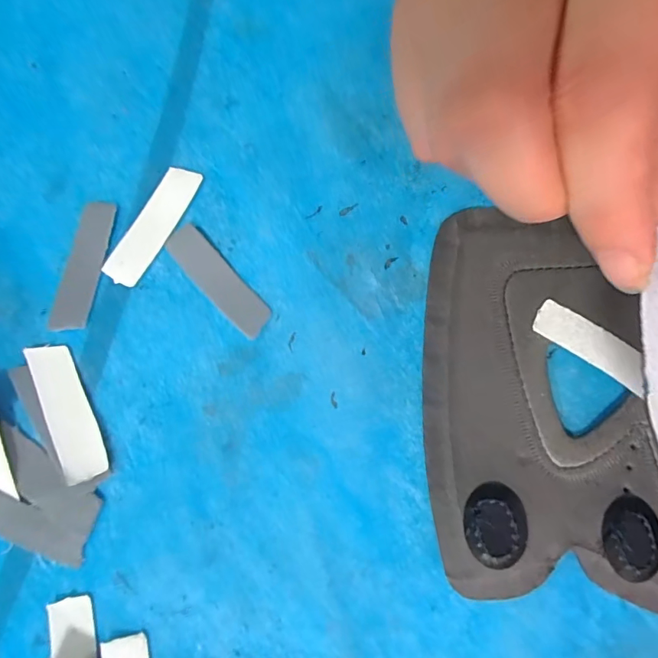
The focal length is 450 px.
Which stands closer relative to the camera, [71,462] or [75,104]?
[71,462]

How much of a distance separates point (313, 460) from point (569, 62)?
12.4 centimetres

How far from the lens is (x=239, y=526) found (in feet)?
0.476

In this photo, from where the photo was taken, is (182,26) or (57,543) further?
(182,26)

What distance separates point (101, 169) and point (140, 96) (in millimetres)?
32

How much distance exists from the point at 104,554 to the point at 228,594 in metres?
0.041

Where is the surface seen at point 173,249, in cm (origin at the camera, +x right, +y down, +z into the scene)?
(-5.6, -2.9, 16.0)

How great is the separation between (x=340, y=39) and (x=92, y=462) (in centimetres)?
17.8

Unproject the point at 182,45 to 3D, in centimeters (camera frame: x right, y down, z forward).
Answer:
(-5.8, -11.1, 17.6)

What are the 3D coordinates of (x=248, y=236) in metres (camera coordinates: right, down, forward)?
(-0.029, -0.034, 0.162)

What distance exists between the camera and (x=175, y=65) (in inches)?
6.87

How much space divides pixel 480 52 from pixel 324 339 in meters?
0.093

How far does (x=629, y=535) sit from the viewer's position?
5.44 inches

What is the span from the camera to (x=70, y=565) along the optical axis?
0.141m

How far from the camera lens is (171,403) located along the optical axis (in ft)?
0.500

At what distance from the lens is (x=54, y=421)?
0.147m

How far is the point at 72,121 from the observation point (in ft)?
0.555

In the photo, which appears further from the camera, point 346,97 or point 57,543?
point 346,97

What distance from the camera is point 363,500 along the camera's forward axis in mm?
147

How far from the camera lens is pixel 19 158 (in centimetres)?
16.7

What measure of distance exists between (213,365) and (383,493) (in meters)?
0.072
